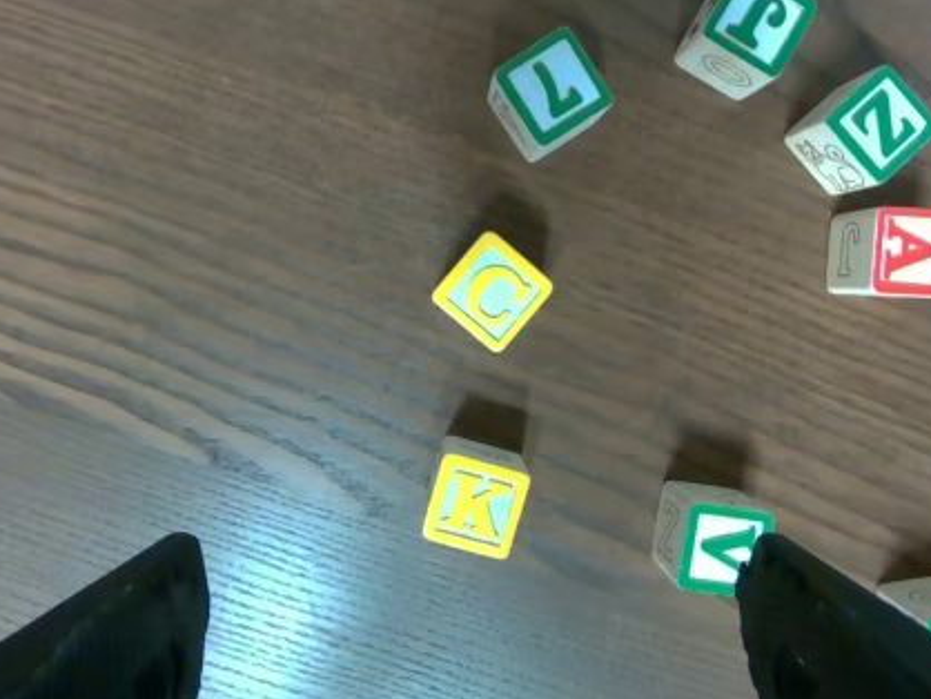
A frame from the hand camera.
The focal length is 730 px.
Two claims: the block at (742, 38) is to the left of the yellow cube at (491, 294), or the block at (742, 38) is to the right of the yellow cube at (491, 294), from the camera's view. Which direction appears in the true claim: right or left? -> right
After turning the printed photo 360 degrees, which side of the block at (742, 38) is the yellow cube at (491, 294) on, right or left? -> left
